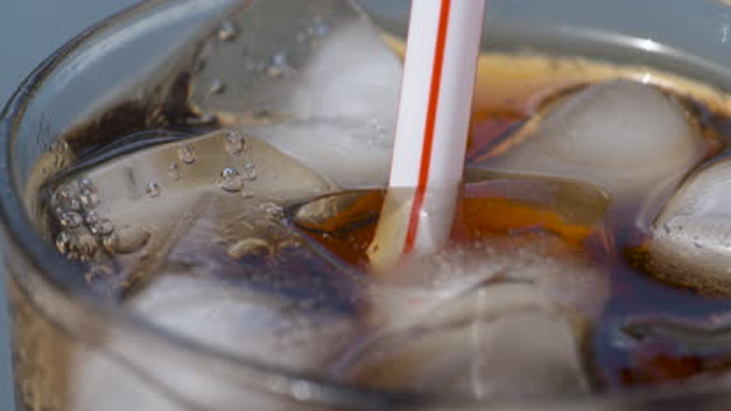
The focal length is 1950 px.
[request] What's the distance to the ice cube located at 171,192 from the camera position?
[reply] around 0.185 metres
